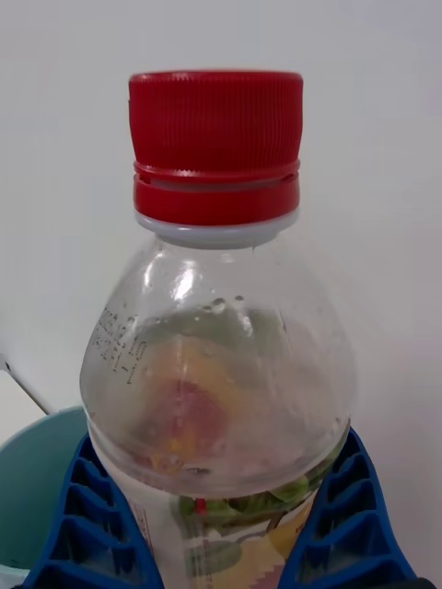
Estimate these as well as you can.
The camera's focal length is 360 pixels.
Q: Please tell me the depth of the spot at [52, 241] as seen from the camera. (in m) Number only.
A: 0.465
Q: Looking at this photo, what's the depth of the spot at [63, 438]? (in m) Number only.
A: 0.364
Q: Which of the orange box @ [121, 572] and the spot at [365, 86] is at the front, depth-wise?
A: no orange box visible
Q: Give a pixel on a light blue bin, and its distance along the optical axis in m.
A: [38, 488], 0.357 m
